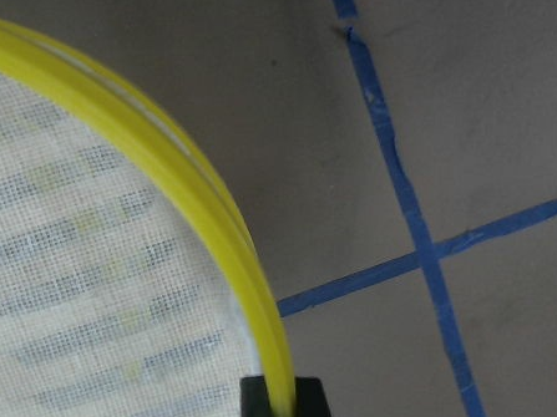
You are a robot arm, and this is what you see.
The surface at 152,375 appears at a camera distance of 16.9 centimeters.
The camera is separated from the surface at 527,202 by 31.9 centimeters.
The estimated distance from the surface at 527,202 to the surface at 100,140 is 24.8 centimeters.
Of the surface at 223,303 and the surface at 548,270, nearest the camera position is the surface at 223,303.
